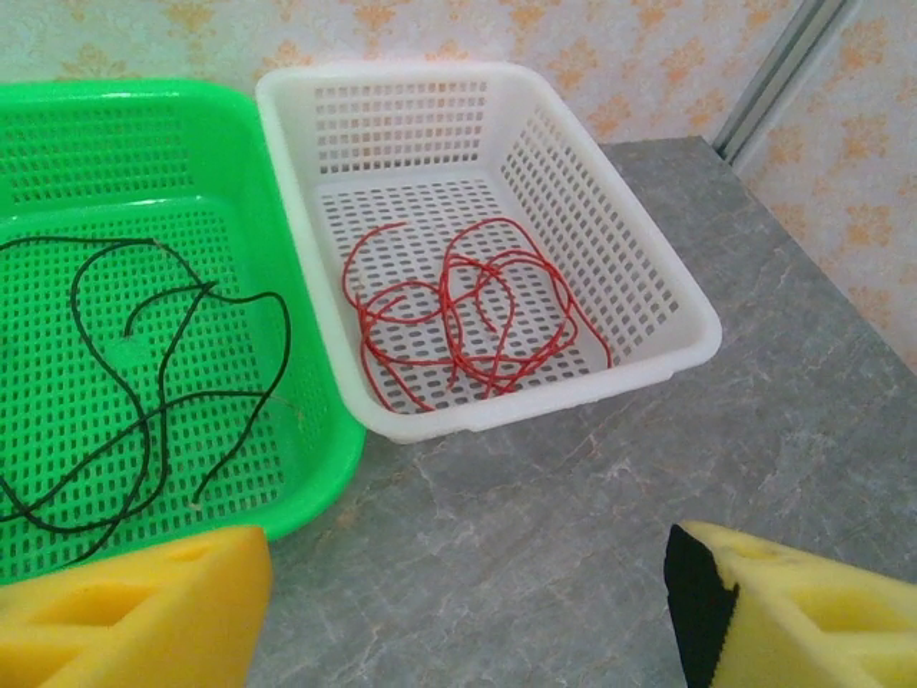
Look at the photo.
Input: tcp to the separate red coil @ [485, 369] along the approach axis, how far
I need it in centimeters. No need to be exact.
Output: 33
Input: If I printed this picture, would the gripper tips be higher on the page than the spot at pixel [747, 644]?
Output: yes
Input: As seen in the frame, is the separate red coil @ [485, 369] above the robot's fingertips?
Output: yes
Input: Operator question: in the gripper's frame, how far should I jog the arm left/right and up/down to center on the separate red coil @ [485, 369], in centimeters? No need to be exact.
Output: 2 to the right / 14 down
